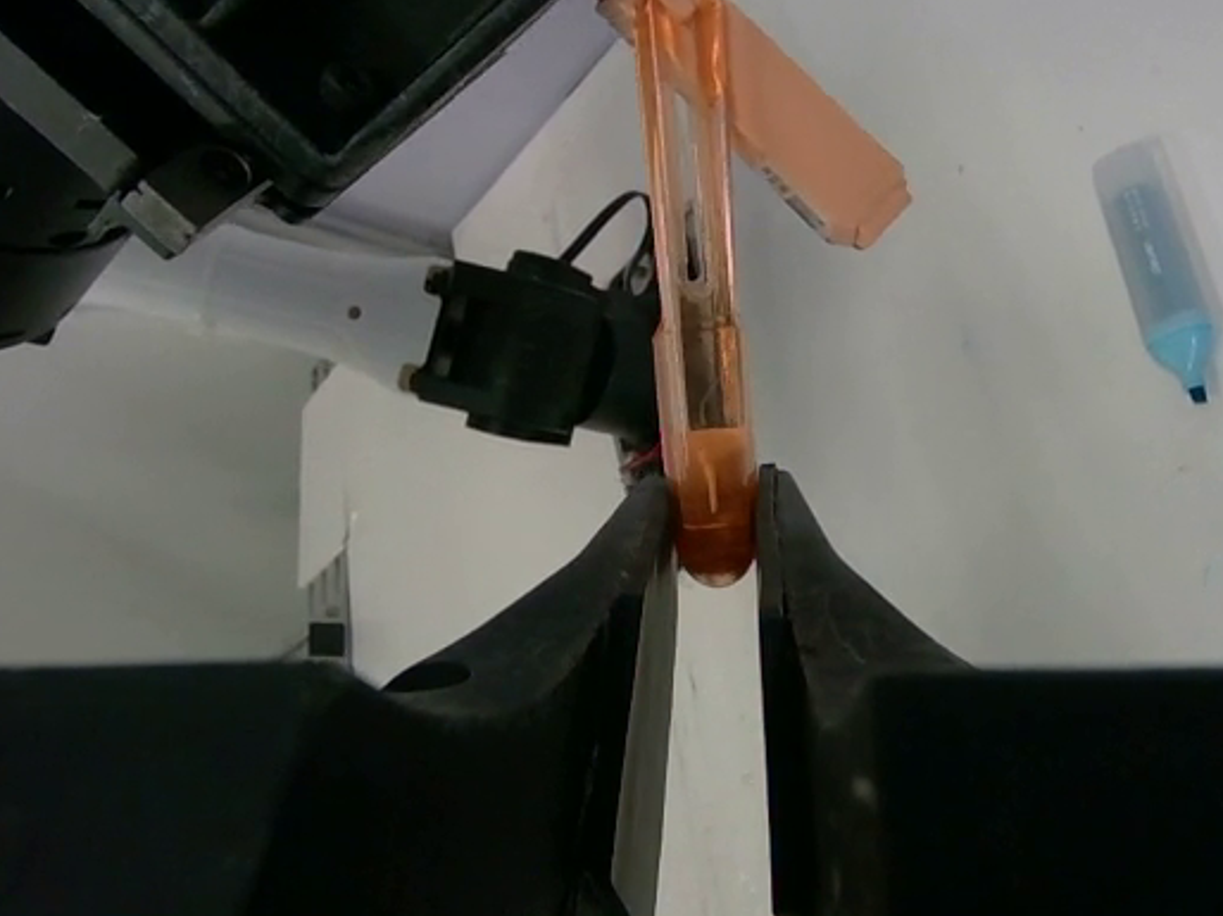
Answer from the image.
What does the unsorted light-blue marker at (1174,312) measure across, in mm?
around 24 mm
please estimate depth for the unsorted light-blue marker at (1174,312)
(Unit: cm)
around 32.4 cm
